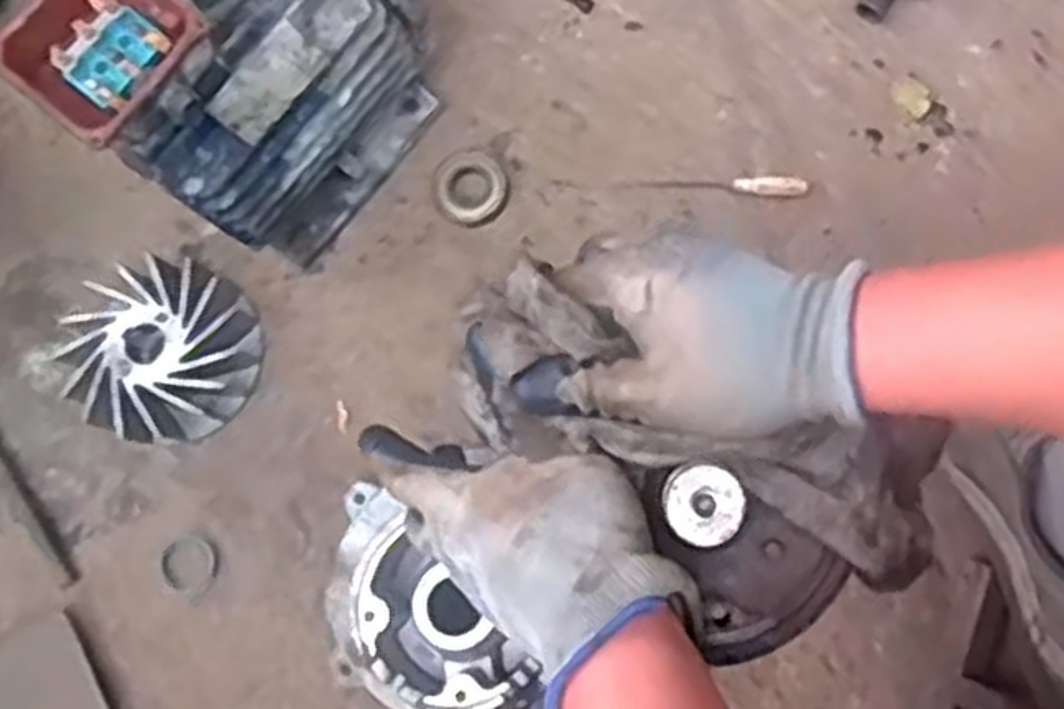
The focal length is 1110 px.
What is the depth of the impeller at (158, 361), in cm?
83.5
